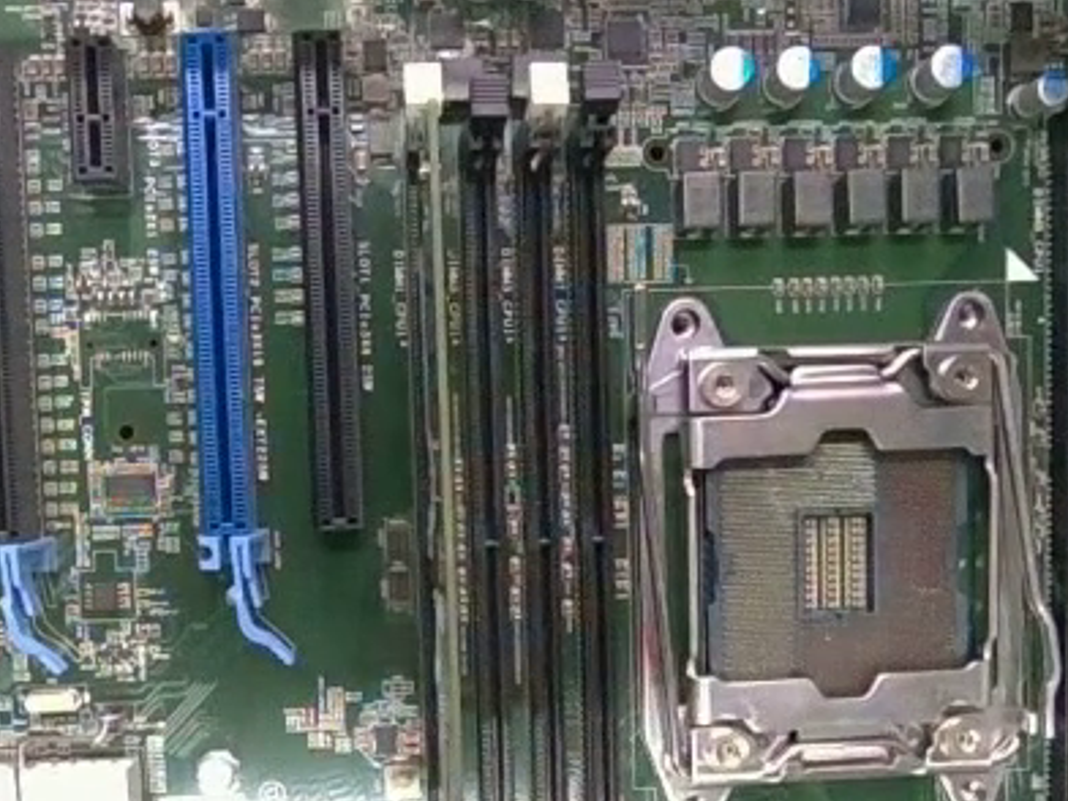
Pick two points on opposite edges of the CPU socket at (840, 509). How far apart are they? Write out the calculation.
Actual span ≈ 8.3 cm
Opposite edges: (832, 350), (854, 777)
Span in pixels = sqrt((854 - 832)^2 + (777 - 350)^2) = 428 px
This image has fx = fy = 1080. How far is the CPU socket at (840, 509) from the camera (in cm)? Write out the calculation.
Distance from the camera = focal length * actual span / span in pixels = 1080 * 8.3 / 428 = 20.9 cm
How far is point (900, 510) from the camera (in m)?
0.207
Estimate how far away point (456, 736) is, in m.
0.209
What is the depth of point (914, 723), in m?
0.209
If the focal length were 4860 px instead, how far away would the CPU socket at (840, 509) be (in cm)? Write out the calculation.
Distance from the camera = focal length * actual span / span in pixels = 4860 * 8.3 / 428 = 94.2 cm
